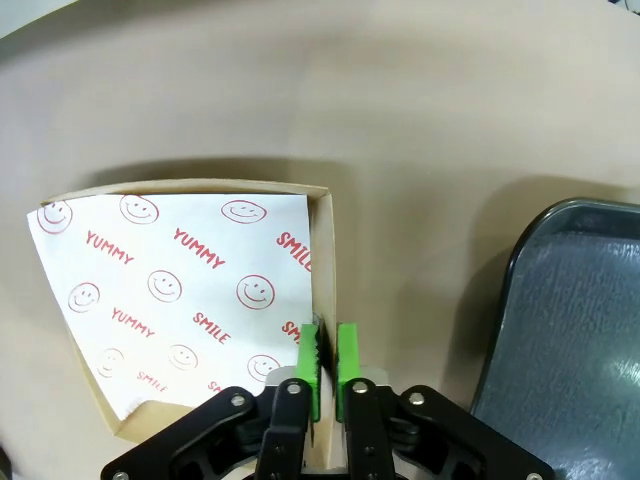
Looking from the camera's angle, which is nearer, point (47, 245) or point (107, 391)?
point (47, 245)

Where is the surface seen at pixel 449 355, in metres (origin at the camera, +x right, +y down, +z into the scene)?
(0.062, 0.053, 0.167)

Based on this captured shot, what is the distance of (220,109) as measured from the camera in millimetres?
140

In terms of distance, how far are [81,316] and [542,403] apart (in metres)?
0.250

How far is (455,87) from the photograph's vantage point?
0.425ft

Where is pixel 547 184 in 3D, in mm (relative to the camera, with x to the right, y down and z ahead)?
(98, -28, 137)

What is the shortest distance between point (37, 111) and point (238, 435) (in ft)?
0.628

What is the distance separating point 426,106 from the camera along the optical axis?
133mm

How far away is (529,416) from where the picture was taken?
0.560 ft

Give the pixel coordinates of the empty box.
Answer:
[322,251]

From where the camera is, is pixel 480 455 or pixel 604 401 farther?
pixel 604 401

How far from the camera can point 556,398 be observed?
166 mm

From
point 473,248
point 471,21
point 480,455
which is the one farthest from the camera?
point 473,248

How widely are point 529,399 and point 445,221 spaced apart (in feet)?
0.380

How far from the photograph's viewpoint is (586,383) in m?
0.162

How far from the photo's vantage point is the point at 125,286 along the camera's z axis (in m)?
0.155

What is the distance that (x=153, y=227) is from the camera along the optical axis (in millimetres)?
141

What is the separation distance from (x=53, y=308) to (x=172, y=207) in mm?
132
